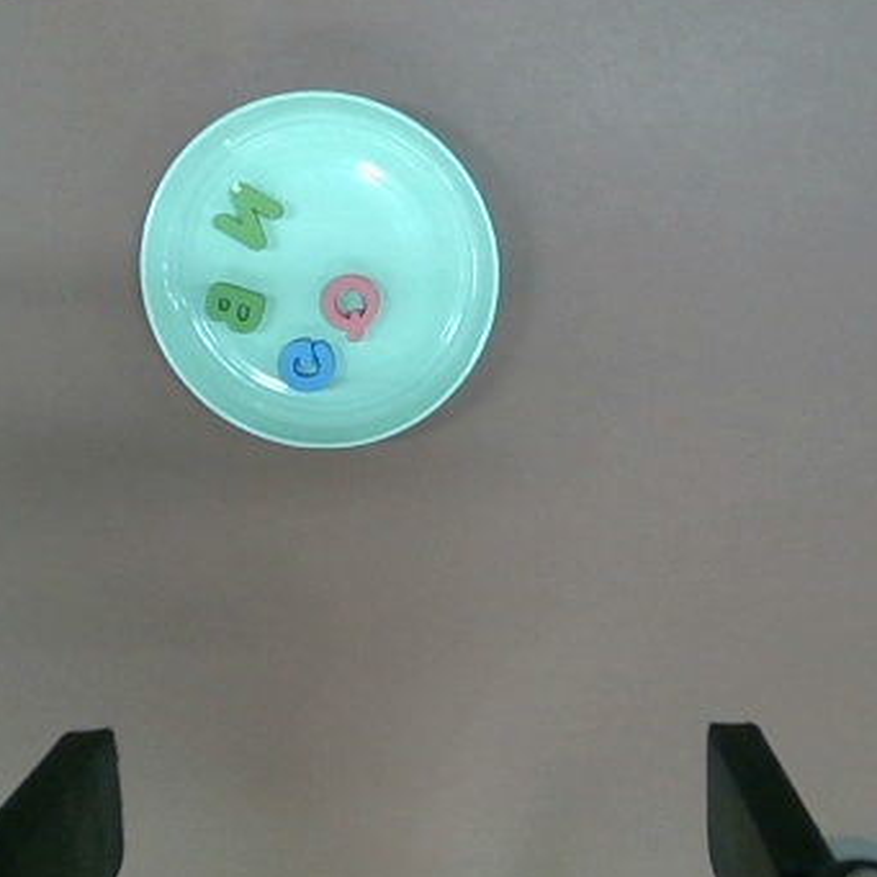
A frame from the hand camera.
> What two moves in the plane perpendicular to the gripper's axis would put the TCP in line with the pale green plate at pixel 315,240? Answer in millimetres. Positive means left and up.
(79, 92)
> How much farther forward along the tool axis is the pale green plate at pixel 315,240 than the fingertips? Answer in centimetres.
42.1
